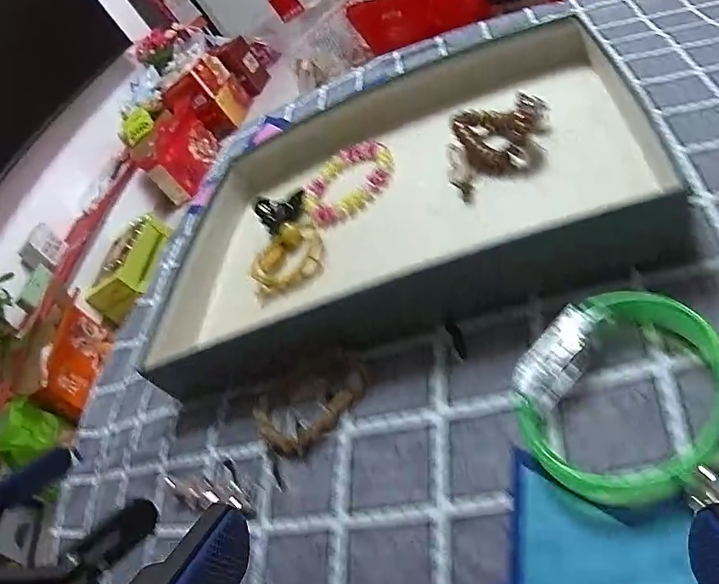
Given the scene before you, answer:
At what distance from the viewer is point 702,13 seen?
11.45 inches

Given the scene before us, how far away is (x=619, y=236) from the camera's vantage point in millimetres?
176

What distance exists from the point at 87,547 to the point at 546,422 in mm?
189

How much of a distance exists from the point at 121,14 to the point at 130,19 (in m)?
0.08

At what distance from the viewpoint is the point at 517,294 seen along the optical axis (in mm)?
205

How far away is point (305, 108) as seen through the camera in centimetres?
50.9

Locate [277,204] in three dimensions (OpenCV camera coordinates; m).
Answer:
(-0.056, -0.058, 0.342)

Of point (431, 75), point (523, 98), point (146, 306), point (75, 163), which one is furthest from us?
point (75, 163)

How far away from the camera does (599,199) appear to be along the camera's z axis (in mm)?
220

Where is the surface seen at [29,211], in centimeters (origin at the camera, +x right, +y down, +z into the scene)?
(-145.3, -38.9, 192.8)

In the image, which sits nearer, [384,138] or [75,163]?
[384,138]

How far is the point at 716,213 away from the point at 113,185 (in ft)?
7.58

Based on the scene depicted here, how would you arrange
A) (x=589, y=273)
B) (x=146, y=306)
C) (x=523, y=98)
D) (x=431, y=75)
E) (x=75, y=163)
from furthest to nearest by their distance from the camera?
(x=75, y=163) > (x=146, y=306) > (x=431, y=75) > (x=523, y=98) > (x=589, y=273)

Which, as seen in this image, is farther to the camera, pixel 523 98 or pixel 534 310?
pixel 523 98

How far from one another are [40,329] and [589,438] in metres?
1.83

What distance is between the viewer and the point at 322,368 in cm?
24.5

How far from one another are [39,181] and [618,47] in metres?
2.40

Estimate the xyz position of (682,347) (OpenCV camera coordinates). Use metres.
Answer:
(0.112, 0.017, 0.156)

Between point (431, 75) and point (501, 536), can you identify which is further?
point (431, 75)

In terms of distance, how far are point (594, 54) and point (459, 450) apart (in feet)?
0.83

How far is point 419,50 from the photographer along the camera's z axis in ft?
1.49

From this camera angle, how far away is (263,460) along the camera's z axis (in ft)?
0.76

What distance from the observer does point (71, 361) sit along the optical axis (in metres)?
1.46
